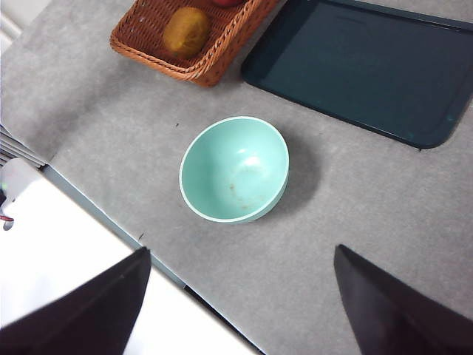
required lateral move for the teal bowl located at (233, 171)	Left.
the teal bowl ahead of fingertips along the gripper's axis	272 millimeters.
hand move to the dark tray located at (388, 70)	169 millimeters right, 46 millimeters up, 301 millimeters forward.
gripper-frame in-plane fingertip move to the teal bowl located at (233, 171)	11 millimeters left, 68 millimeters down.
